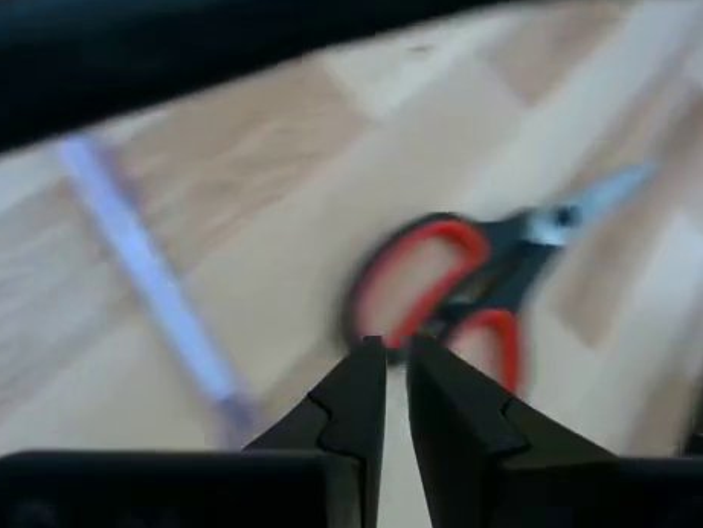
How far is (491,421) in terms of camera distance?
2.60 inches

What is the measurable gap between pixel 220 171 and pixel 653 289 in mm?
200

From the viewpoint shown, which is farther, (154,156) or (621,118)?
(621,118)

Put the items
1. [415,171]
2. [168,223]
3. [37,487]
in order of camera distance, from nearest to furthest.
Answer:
[37,487] < [168,223] < [415,171]

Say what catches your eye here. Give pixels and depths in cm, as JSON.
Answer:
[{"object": "scissors", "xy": [475, 284], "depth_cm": 18.3}]

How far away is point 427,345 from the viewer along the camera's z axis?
9.9 cm

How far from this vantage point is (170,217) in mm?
159

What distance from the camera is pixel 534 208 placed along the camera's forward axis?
21.6cm

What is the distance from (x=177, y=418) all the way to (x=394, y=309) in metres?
0.078

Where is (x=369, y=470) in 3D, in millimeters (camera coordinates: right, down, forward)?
(2, 23, 54)

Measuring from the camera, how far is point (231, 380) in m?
0.150

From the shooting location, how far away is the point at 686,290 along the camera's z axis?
0.779 ft

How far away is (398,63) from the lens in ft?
0.709

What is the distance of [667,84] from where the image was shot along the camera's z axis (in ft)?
0.950

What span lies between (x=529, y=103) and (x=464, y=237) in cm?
9.5

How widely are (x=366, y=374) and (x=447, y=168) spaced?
0.468 feet

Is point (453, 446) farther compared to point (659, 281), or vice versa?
point (659, 281)

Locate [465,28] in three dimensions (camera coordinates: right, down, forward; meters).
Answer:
(0.055, -0.114, 0.239)
